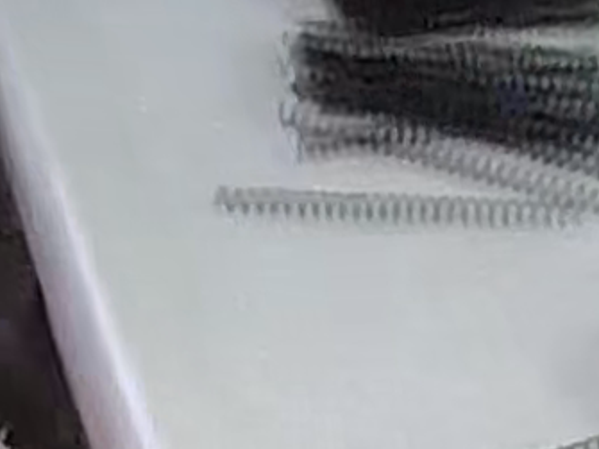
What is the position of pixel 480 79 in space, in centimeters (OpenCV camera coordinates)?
(8.9, -7.1, 65.4)

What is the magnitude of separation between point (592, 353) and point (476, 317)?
0.049m

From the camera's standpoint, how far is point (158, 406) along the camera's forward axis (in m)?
0.555

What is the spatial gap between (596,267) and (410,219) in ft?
0.282

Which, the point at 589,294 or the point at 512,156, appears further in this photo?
the point at 512,156

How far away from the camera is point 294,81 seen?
66.5 cm

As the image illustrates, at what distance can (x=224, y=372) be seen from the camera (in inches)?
21.88

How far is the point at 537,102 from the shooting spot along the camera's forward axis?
2.127 feet

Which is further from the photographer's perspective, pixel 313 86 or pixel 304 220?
pixel 313 86

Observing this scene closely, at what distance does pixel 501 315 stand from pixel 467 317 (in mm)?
15

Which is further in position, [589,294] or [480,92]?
[480,92]

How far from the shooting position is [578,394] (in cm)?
52.5

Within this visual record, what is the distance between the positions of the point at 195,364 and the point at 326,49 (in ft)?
0.632

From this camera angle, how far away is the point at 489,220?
60.1 centimetres

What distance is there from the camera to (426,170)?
24.38 inches

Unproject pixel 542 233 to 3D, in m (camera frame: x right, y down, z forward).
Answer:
(0.110, 0.004, 0.605)

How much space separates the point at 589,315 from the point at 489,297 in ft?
0.137

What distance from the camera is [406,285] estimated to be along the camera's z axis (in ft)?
1.857

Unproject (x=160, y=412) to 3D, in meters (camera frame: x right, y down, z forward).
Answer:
(-0.058, 0.078, 0.551)

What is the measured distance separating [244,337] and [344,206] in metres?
0.076

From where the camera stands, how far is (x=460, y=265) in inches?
22.77
